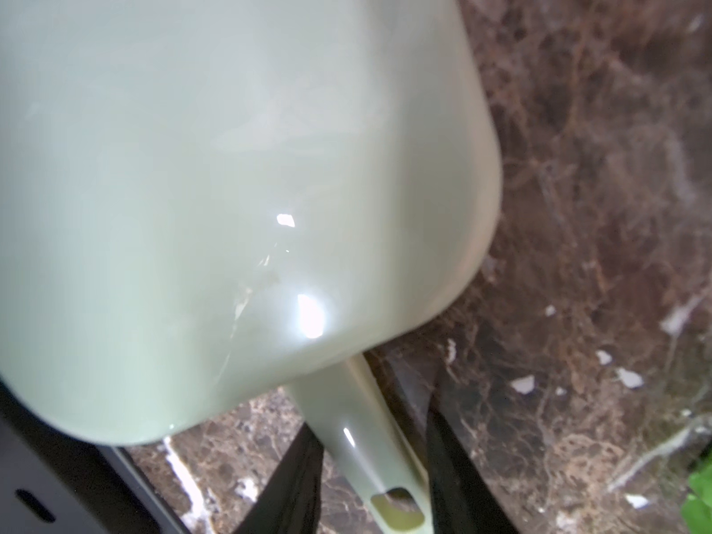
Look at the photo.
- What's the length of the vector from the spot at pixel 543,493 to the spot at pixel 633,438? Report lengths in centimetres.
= 3.5
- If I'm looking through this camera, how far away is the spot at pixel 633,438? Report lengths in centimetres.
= 9.4
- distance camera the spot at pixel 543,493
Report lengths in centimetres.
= 10.5
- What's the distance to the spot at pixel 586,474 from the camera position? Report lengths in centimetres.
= 10.1
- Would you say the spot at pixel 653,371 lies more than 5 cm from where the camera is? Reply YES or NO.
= YES
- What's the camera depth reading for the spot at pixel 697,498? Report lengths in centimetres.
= 9.7
